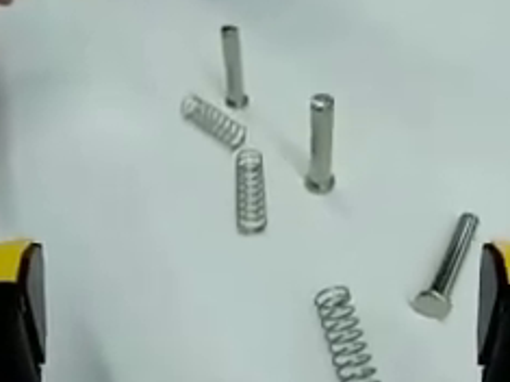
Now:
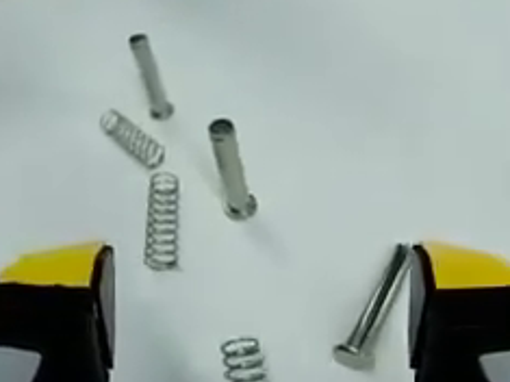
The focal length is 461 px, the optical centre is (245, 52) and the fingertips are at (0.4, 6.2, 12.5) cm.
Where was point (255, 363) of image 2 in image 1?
[346, 312]
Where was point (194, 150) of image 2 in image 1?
[273, 133]
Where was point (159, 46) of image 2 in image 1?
[243, 39]
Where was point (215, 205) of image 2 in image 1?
[296, 180]
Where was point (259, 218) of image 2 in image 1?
[336, 193]
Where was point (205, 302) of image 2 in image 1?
[291, 261]
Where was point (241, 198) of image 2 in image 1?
[324, 174]
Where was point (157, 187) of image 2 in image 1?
[243, 163]
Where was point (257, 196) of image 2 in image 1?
[333, 174]
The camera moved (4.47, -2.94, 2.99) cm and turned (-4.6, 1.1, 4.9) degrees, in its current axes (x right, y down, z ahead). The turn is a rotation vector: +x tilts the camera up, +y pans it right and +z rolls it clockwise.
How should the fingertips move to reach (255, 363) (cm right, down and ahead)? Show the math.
In image 1: (346, 312)
Lens distortion: too large to triangulate
Depth ~ 15.3 cm
Right of the camera ~ 0.4 cm
Down from the camera ~ 12.4 cm
From the fingertips = (right, down, depth) - fingertips = (0.4, 12.4, 15.3) - (0.4, 6.2, 12.5) = (0.0, 6.2, 2.8) cm
Would closing now pinch that exact spot? no
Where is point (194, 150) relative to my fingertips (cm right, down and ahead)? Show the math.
In image 1: (273, 133)
Lens distortion: small
Without the rotation = (273, 133) rotated by (4.6, -1.1, -4.9) degrees = (269, 93)
Shift in x = 269 - 194 = 75 px
Pixels from centre = 269 - 245 = 24 px
Depth = (focal length * move right - pixels from centre * move ahead) / shift = (461 * 4.47 - 24 * 2.99) / 75 = (2060.67 - 71.76) / 75 = 1988.91 / 75 = 26.5 cm
Right of the camera ~ -3.0 cm
Down from the camera ~ 5.8 cm
From the fingertips = (right, down, depth) - fingertips = (-3.0, 5.8, 26.5) - (0.4, 6.2, 12.5) = (-3.4, -0.4, 14.0) cm
Would closing now pinch that exact spot? no
